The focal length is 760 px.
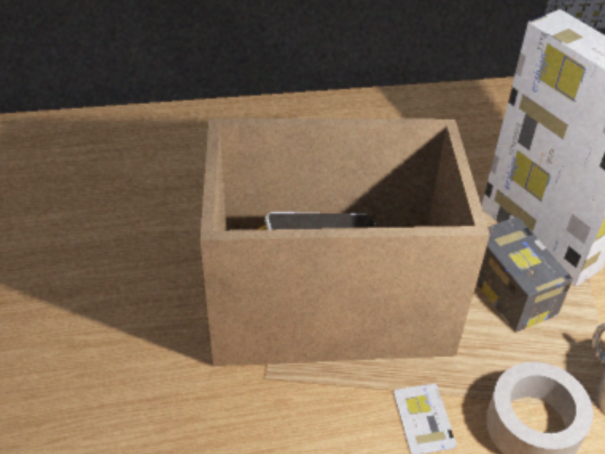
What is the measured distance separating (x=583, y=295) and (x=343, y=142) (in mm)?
400

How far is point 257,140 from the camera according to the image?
930mm

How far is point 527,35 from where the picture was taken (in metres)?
0.921

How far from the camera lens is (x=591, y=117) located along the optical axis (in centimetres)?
88.8

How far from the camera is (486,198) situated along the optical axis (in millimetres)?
1117

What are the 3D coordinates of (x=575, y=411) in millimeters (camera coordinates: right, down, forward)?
(310, 210, 845)

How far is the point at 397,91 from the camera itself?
4.432 feet

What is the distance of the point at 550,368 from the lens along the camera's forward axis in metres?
0.879

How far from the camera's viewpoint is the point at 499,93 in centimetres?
135.7

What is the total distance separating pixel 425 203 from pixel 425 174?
0.171ft

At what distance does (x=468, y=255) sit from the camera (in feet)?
2.673

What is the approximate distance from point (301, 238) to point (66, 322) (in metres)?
0.368

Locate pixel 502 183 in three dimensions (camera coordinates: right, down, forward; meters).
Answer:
(0.287, -0.062, 1.074)

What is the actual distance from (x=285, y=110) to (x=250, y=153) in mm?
375

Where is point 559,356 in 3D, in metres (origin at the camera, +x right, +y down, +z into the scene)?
(0.328, 0.165, 0.950)

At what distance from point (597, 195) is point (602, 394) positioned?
0.802ft

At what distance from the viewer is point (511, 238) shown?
3.246 feet
